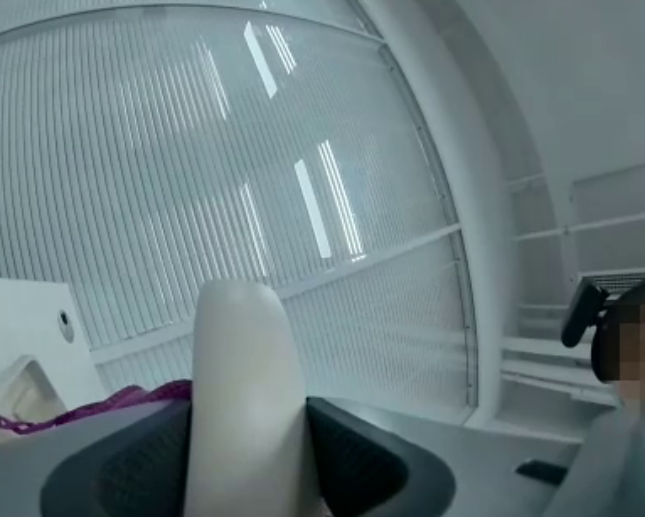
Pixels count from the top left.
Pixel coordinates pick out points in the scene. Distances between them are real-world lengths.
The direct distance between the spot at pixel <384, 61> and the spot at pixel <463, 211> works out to 0.925 m.
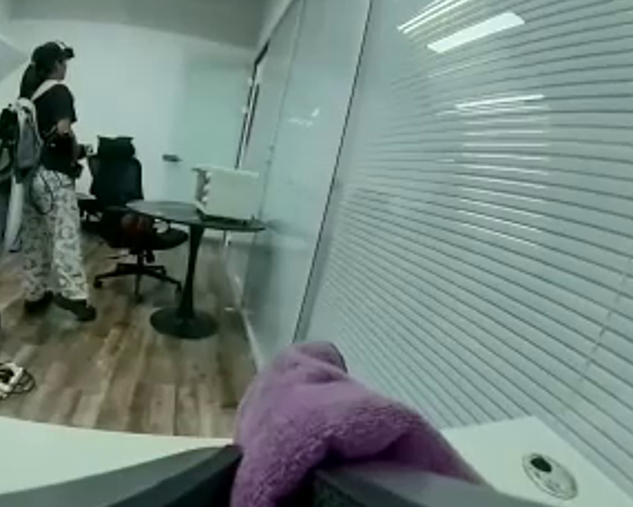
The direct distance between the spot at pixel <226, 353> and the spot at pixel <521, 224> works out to 1.686 m.
